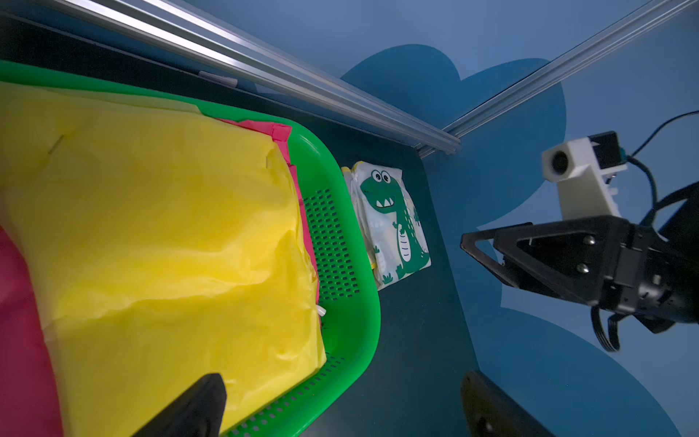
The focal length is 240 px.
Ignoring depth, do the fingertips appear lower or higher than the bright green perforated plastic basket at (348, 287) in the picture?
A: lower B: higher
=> A: lower
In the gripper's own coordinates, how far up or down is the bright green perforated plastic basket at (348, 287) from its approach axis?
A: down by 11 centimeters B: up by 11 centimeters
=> A: down by 11 centimeters
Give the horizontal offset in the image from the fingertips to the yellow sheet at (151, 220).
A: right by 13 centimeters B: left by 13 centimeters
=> B: left by 13 centimeters
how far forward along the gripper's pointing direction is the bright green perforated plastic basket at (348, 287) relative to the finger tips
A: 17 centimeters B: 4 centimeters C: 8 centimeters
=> A: 17 centimeters
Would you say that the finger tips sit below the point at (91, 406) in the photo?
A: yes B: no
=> B: no
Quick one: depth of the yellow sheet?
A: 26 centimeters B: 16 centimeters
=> B: 16 centimeters
